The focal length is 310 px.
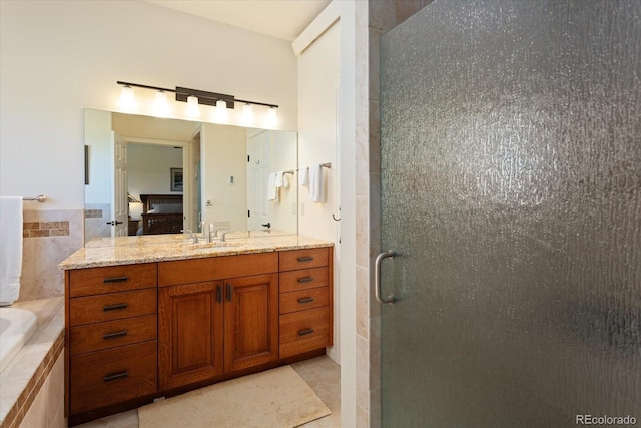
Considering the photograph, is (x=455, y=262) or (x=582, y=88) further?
(x=455, y=262)

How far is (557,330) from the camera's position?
22.9 inches

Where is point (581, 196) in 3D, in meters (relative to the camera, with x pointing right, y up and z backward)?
(0.45, 0.03, -0.54)

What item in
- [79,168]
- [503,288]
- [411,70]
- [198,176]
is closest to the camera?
[503,288]

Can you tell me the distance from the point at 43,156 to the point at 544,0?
2.78m

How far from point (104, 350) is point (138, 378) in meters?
0.26

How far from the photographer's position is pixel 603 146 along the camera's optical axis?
1.67 feet

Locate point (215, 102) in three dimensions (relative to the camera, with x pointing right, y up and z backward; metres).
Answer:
(-0.90, 0.96, -2.71)

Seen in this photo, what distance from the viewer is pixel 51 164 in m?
2.16

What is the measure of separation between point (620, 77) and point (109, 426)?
8.17 feet

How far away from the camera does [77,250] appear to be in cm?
219

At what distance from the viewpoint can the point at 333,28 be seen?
2.47m

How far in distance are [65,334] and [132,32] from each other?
2.14m

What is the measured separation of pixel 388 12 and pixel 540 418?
47.4 inches

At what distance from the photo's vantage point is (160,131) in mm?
2564

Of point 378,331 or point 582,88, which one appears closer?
point 582,88

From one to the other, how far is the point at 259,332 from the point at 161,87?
6.70ft

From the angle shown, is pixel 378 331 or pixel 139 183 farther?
pixel 139 183

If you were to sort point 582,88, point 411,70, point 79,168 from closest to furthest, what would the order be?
point 582,88 → point 411,70 → point 79,168

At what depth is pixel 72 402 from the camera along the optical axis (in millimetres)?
1666

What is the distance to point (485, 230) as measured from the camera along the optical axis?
0.71 meters

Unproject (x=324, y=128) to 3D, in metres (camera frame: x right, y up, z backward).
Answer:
(0.03, 0.71, -2.62)

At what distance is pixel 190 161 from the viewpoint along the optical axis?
8.85 feet
